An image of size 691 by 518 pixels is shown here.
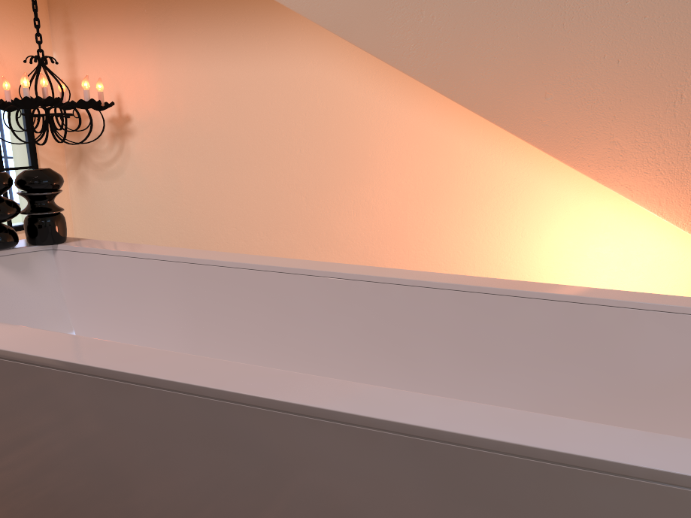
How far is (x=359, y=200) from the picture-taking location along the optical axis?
314 centimetres

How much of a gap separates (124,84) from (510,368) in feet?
9.21

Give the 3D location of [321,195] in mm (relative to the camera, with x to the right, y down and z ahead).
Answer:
(-115, -301, 3214)

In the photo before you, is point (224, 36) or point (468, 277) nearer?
point (468, 277)

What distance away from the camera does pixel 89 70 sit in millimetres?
3584

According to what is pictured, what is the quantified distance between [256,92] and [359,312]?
1977 mm

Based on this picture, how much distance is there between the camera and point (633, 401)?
136 centimetres

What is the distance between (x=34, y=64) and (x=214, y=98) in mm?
1022

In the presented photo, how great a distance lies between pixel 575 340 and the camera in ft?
4.52

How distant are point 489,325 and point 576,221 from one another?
1528 millimetres

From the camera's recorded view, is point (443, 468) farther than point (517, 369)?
No

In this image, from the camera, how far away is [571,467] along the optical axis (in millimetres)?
715

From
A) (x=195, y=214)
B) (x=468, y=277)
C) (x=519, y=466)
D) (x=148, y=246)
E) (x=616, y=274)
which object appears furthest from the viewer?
(x=195, y=214)

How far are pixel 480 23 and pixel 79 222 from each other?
9.27 feet

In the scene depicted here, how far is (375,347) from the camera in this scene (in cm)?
155

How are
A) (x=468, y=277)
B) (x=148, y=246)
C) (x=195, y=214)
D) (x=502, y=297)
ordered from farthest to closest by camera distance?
(x=195, y=214) → (x=148, y=246) → (x=468, y=277) → (x=502, y=297)

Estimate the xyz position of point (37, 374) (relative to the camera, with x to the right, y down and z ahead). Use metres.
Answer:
(-0.46, 0.17, 1.00)

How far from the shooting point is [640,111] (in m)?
1.79

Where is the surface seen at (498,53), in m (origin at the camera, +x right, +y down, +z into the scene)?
(0.40, -0.54, 1.80)

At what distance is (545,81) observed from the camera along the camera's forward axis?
1811mm

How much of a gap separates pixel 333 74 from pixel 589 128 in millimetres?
1484

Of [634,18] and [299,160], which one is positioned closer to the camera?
[634,18]

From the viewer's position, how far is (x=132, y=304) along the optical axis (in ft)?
5.90
